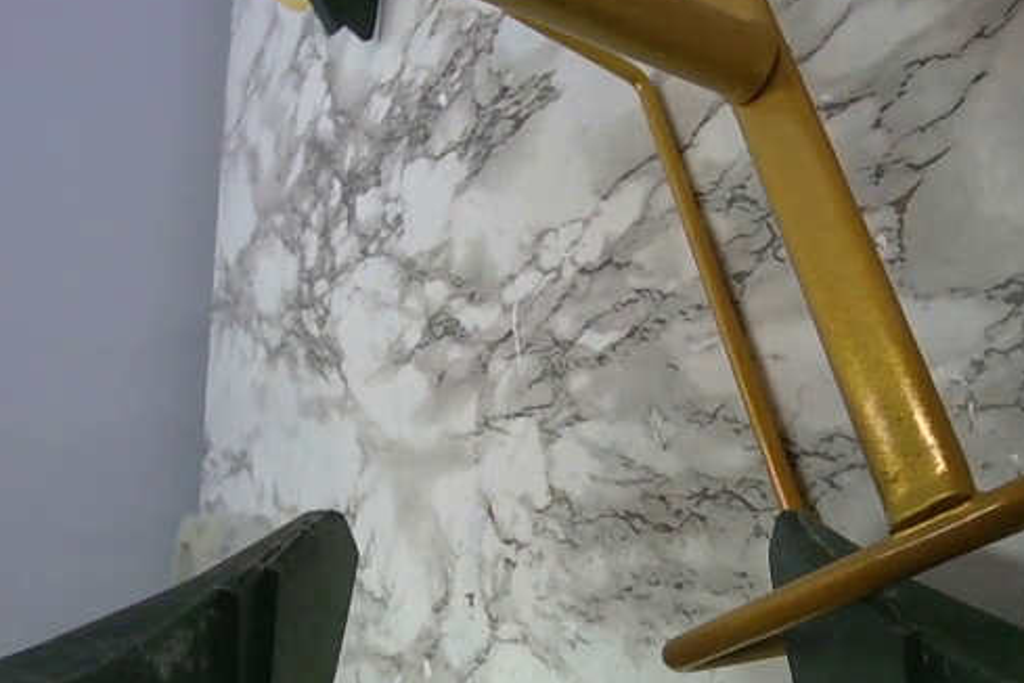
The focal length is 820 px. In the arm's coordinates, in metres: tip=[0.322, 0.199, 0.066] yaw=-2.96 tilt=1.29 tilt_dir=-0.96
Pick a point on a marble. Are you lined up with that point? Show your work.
Marble: at (468, 353)
Spot straight below the gripper: (758, 540)
Gap right in the image ≈ -0.133 m
Gap up in the image ≈ 0.074 m
Image right, in the arm's axes = (cos(yaw), sin(yaw)) = (cos(-2.96), sin(-2.96)) = (-0.984, -0.181)
Image up, in the arm's axes = (-sin(yaw), cos(yaw)) = (0.181, -0.984)
Move = gap right × image right + gap up × image up = -0.133 × (-0.984, -0.181) + 0.074 × (0.181, -0.984) = (0.144, -0.049) m
New position = tip + move = (0.322, 0.199) + (0.144, -0.049) = (0.466, 0.150) m
Length of the move = √(0.144² + (-0.049)²) = 0.152 m
Lined up (within 0.02 m)? 0.152 ≥ 0.02, so no
